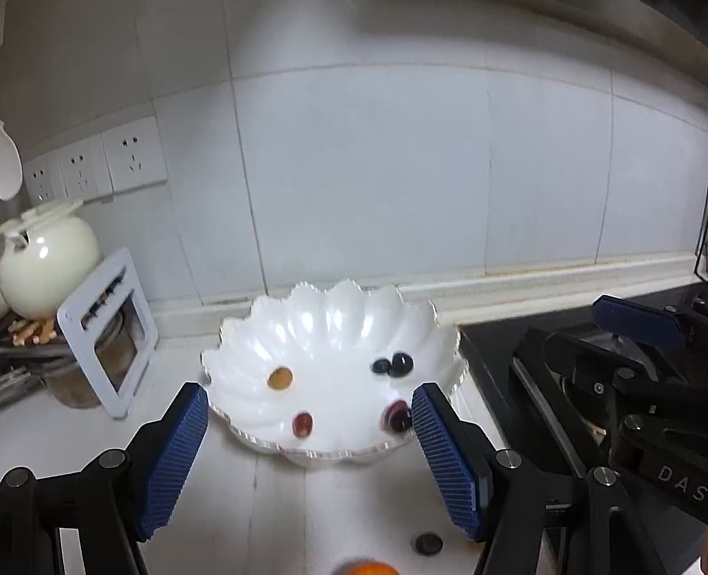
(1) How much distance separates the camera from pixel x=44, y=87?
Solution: 30.3 centimeters
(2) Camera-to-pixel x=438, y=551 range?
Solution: 22.9 centimeters
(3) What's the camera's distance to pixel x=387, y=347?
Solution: 46.1 centimeters
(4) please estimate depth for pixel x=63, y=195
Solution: 38.3 centimeters
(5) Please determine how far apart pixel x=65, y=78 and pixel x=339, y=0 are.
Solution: 38.5 centimeters
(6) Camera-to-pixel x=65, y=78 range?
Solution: 30.8 centimeters
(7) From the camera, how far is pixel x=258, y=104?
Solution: 38.7 centimeters
